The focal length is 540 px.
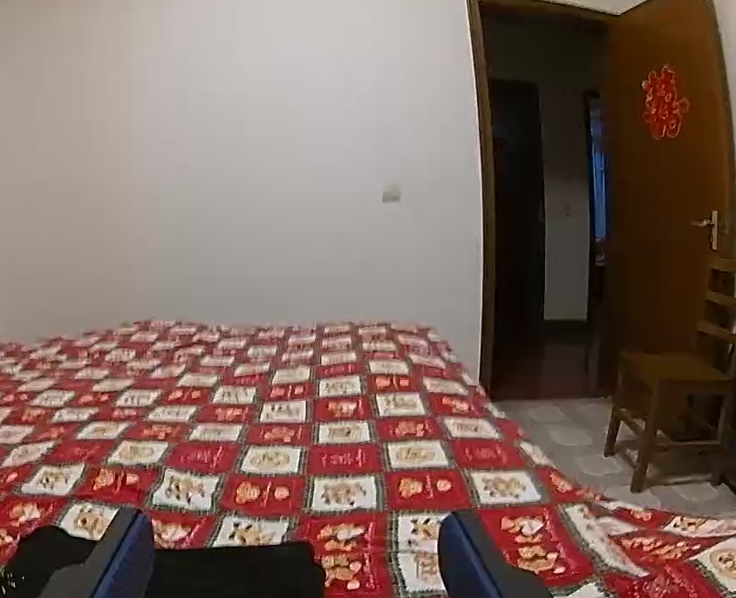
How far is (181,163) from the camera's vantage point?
2254 millimetres

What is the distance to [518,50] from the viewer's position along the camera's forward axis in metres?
3.886

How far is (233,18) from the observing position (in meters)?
2.213

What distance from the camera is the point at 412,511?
54.8 centimetres

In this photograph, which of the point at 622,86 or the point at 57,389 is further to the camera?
the point at 622,86

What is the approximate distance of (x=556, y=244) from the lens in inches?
163.87

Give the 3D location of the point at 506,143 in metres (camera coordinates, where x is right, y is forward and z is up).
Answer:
(1.074, 3.923, 1.206)

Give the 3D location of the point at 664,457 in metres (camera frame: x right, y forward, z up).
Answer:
(1.235, 1.893, -0.588)

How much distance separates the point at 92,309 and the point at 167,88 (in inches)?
42.81

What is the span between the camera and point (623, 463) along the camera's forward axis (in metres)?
1.896

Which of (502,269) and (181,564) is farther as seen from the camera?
(502,269)

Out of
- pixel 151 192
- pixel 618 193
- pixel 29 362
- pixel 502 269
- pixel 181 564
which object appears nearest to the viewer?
pixel 181 564

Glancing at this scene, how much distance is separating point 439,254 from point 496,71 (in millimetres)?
2217

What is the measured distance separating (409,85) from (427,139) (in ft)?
0.874

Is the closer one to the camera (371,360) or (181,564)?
(181,564)

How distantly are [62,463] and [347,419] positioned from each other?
437mm

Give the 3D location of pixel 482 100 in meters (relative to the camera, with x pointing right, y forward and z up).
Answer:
(0.563, 2.412, 0.953)

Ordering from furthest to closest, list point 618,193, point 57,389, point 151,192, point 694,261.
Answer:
point 618,193
point 151,192
point 694,261
point 57,389

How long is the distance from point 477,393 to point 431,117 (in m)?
1.761

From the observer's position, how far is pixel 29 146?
6.919ft

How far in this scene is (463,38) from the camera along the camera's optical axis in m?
2.361

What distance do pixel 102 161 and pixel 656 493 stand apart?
2.650 meters

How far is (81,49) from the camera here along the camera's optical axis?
82.93 inches
